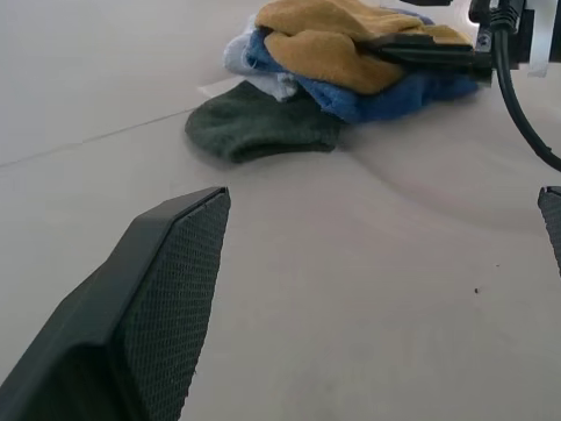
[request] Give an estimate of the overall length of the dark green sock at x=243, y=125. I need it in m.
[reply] 0.091 m
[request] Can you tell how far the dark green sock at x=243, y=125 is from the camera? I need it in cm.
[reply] 29.8 cm
